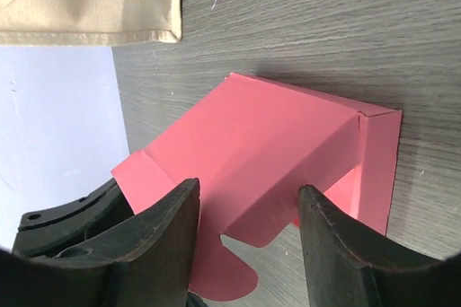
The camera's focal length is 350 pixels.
How far to the left or right of where the gripper is pointing is the paper box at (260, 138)?
Right 0.2 in

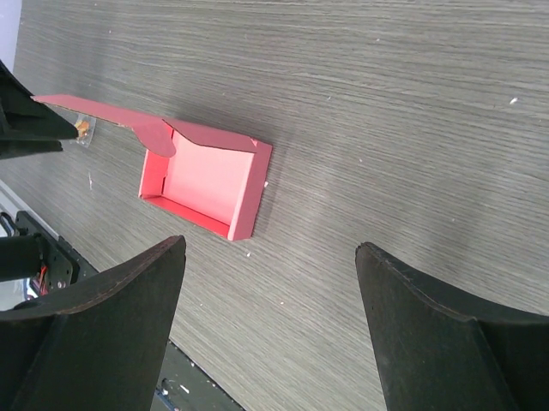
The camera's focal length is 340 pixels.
How far to the left or right of where the gripper is pointing is the paper box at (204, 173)?
Left 2.5 in

